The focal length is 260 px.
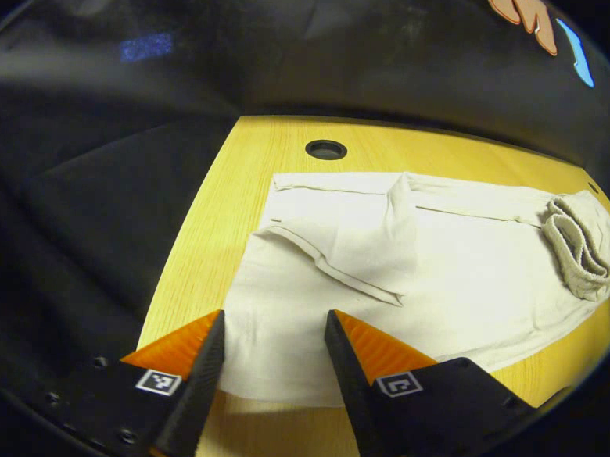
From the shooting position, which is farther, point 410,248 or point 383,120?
point 383,120

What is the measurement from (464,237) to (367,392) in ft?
0.696

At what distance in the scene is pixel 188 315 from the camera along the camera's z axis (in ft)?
0.509

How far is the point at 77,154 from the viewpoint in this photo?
10.20 inches

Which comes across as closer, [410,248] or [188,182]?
[410,248]

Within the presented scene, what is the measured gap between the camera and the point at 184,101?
0.322m

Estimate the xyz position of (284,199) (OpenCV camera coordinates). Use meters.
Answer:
(-0.021, -0.033, 0.249)

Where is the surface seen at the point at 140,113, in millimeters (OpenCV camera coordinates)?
(-257, -205, 292)

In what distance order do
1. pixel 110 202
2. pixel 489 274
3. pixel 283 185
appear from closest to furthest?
pixel 489 274 < pixel 283 185 < pixel 110 202

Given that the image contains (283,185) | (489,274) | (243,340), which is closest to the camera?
(243,340)

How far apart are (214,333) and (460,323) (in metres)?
0.176

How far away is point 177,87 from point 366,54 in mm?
300

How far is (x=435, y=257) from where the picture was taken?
20.1 centimetres

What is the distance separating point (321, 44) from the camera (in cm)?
26.8

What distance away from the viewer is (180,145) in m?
0.378

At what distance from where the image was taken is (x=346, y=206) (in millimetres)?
240

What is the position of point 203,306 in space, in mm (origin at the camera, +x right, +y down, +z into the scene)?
(-71, 65, 162)

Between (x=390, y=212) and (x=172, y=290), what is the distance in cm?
21.0

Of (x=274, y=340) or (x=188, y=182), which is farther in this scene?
(x=188, y=182)

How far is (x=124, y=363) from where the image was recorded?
6.1cm

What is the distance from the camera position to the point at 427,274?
0.616 ft

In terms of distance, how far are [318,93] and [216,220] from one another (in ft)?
0.970

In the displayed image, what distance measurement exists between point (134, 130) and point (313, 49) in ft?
1.043
